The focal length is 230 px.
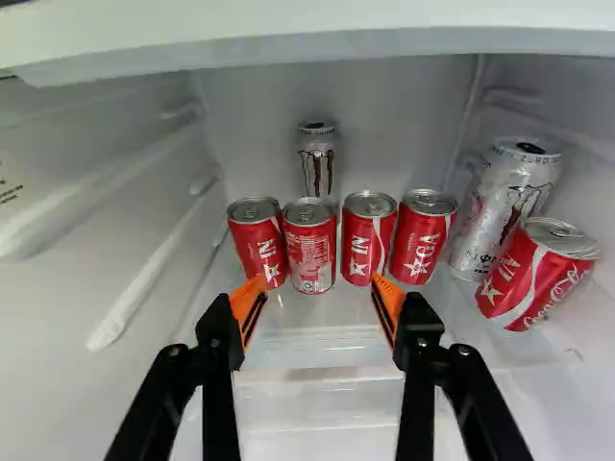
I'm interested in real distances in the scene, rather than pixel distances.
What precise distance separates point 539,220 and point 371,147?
0.23 meters

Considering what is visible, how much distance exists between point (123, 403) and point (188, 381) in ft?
0.40

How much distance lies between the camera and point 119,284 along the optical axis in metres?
0.18

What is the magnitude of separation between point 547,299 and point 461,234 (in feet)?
0.31

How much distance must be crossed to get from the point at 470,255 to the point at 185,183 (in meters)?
0.34

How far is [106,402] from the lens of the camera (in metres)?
0.16

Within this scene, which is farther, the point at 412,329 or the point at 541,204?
the point at 541,204

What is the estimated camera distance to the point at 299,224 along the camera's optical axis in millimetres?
219

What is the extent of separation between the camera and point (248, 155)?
35.4 centimetres

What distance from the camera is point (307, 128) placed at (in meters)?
0.30

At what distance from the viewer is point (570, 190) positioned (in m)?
0.21

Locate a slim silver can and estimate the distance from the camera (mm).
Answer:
(317, 162), 298 mm

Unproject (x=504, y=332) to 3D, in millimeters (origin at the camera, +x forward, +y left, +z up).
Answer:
(234, -194, -96)

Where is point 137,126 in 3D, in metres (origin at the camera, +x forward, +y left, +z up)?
(0.201, 0.160, 0.102)

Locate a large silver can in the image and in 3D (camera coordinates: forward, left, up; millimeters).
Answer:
(501, 212), at (218, -177, 27)

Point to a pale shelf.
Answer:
(317, 325)

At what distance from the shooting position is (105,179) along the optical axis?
16.8 centimetres

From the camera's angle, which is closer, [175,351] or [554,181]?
[175,351]

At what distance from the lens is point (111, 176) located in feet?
0.57

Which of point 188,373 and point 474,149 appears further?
point 474,149
